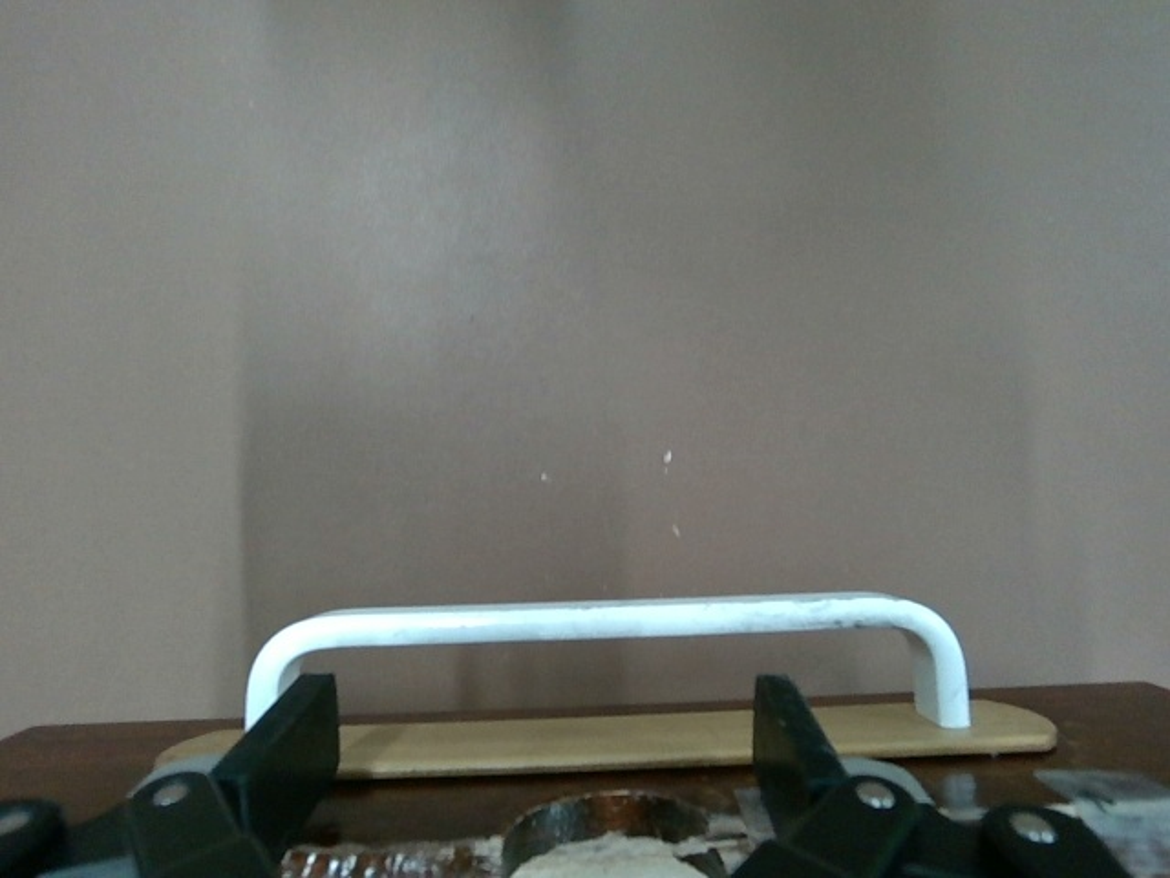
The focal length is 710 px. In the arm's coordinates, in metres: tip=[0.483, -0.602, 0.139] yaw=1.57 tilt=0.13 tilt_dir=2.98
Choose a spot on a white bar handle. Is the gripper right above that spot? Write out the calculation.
White bar handle: at (602, 622)
Spot straight below the gripper: (561, 602)
Gap right in the image ~ 0.013 m
Gap up in the image ~ 0.020 m (as if seen from straight overhead; perspective puts the point's pixel below the landing spot)
Image right, in the arm's axes = (cos(yaw), sin(yaw)) = (cos(1.57), sin(1.57)) = (0.001, 1.000)
Image up, in the arm's axes = (-sin(yaw), cos(yaw)) = (-1.000, 0.001)
Move = gap right * image right + gap up * image up = 0.013 * (0.001, 1.000) + 0.020 * (-1.000, 0.001) = (-0.020, 0.013) m
New position = tip + move = (0.483, -0.602) + (-0.020, 0.013) = (0.463, -0.589) m
Distance to move = sqrt((-0.020)**2 + 0.013**2) = 0.024 m
Lined up (within 0.02 m)? 0.024 >= 0.02, so no
